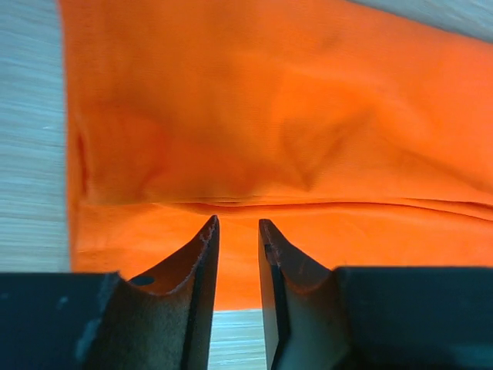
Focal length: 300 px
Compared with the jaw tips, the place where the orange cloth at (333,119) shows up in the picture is higher.
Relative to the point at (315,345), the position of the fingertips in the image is higher.
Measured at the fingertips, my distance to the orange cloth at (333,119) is 76 millimetres.
